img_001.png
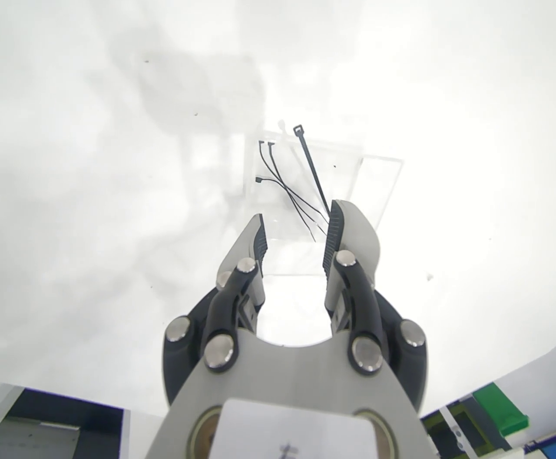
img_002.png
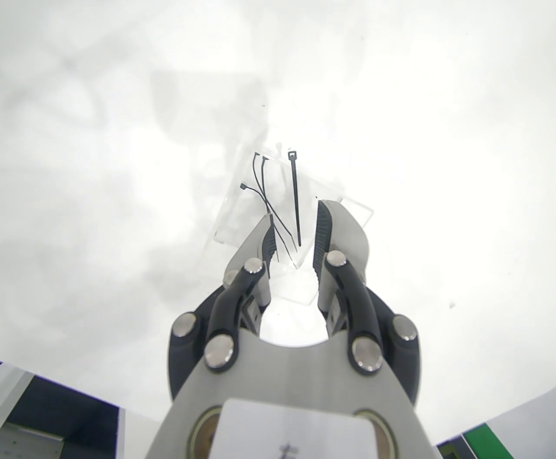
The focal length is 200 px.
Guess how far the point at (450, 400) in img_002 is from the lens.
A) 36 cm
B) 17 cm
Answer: A
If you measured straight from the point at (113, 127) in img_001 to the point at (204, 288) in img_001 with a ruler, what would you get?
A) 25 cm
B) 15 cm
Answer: B
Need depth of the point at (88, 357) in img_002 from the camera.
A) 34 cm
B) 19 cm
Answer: B
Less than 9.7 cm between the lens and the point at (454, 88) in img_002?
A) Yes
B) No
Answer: B
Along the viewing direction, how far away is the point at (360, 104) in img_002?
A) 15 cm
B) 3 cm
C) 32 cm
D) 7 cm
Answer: A
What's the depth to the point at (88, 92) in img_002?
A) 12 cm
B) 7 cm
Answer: A
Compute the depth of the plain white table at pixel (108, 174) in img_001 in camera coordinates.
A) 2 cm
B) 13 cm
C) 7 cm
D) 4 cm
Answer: B
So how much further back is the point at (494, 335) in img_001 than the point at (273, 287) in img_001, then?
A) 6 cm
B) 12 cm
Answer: B
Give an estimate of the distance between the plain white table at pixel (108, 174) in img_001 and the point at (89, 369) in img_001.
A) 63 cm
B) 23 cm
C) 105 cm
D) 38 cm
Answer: B
